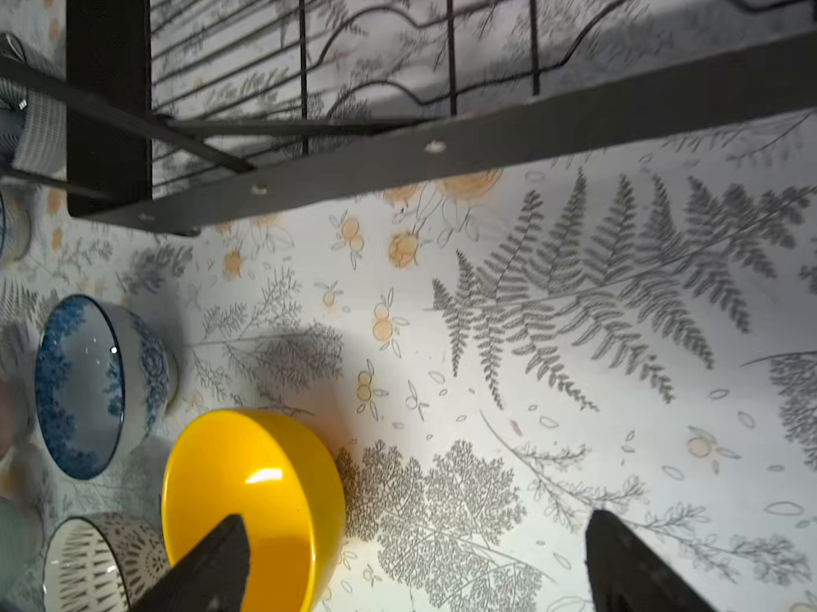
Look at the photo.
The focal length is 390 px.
fingertips to the blue-and-white floral bowl seen at (89, 382) along approach axis (centimeters): 19.1
jaw tips to the yellow bowl seen at (242, 473) forward along the gripper's axis (centimeters): 11.6
hand lateral shift for the blue-and-white floral bowl seen at (89, 382) (centimeters): 26.0 to the left
